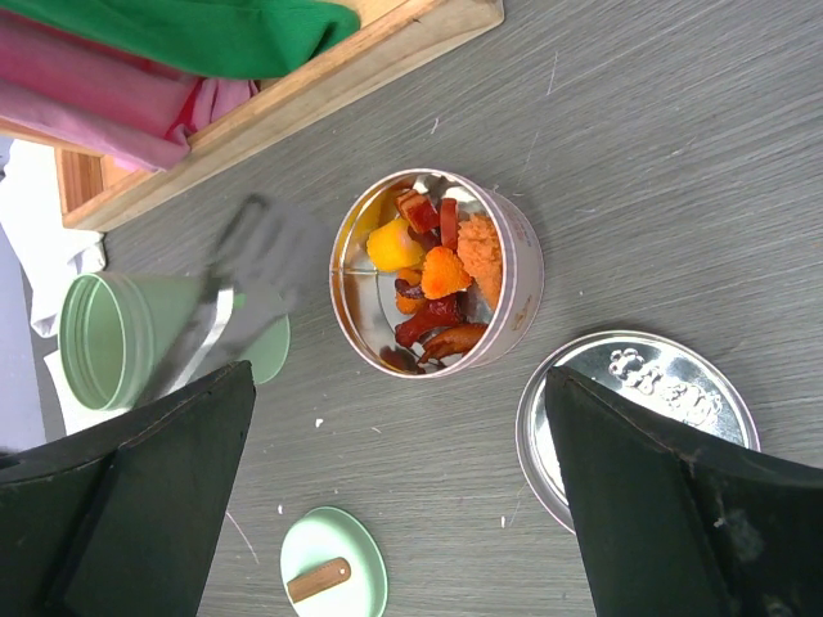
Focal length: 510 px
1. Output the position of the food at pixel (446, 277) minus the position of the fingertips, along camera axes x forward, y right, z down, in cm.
(18.7, 3.0, -4.3)
